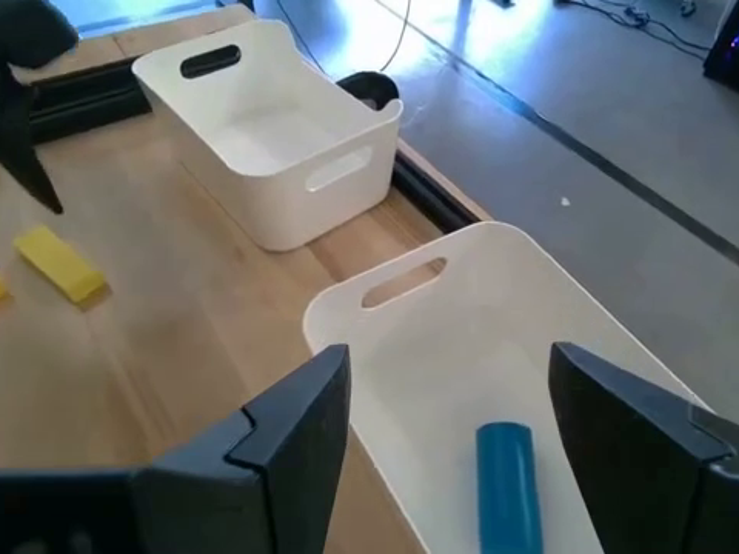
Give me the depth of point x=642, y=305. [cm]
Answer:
141.0
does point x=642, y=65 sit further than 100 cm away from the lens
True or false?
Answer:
True
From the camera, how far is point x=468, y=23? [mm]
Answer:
2611
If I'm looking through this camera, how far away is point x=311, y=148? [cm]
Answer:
46.5
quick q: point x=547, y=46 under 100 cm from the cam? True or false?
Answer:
False
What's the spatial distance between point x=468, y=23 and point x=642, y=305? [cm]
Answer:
188.8
